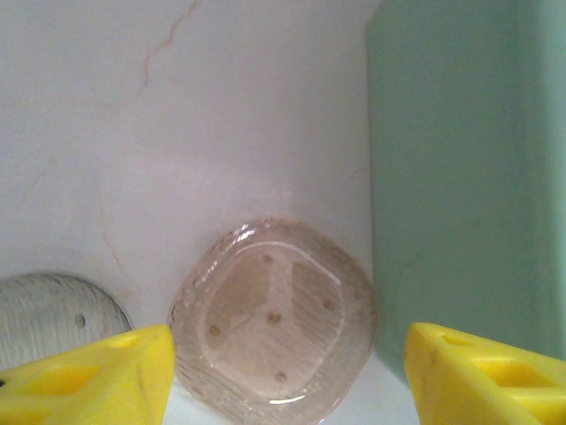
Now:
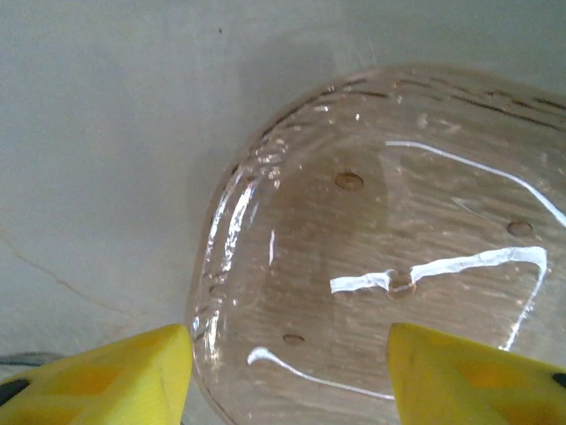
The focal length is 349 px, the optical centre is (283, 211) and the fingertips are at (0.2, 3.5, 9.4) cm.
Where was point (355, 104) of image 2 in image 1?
[278, 228]
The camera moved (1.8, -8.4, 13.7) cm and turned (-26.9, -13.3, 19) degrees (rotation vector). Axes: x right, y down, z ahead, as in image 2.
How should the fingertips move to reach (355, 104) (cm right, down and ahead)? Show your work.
Same point in image 1: (278, 228)
Lens distortion: small
With the camera's turn undone = (278, 228) rotated by (26.9, 13.3, -19) degrees = (340, 42)
Disparity in y = 42 - 104 = -62 px
Pixels from centre = 42 - 211 = -169 px
Depth = (focal length * move down - pixels from centre * move ahead) / disparity = (349 * (-8.4) - (-169) * 13.7) / (-62) = (-2931.6 - (-2315.3)) / (-62) = -616.3 / (-62) = 9.9 cm
Right of the camera = (x - centre x) * depth / focal length = (355 - 283) * 9.9 / 349 = 2.0 cm
Down from the camera = (y - centre y) * depth / focal length = (104 - 211) * 9.9 / 349 = -3.0 cm
Offset = (right, down, depth) - fingertips = (2.0, -3.0, 9.9) - (0.2, 3.5, 9.4) = (1.8, -6.5, 0.5) cm
Would the fingertips close on that exact spot? no
